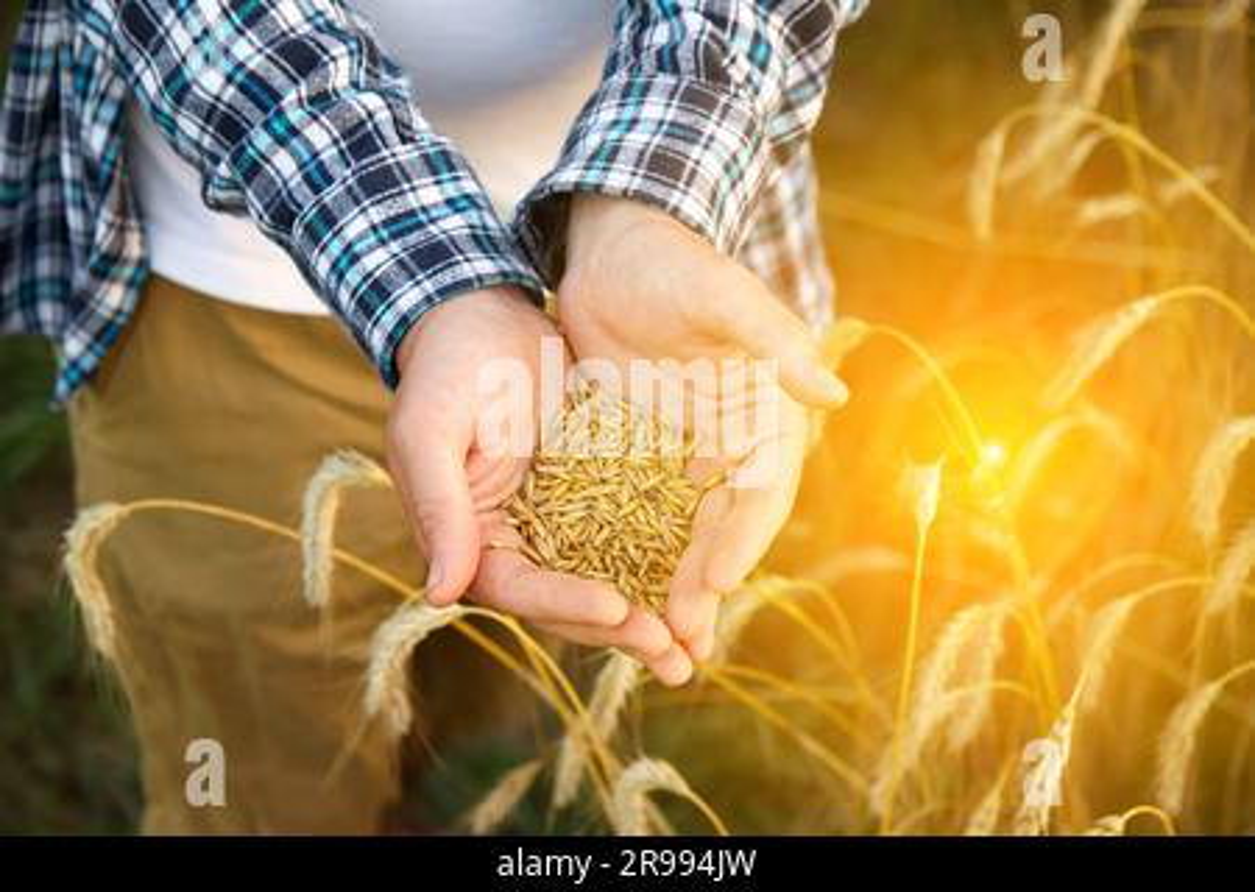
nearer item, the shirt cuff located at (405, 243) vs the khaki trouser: the shirt cuff
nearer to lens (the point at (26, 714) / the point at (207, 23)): the point at (207, 23)
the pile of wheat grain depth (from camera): 48 inches
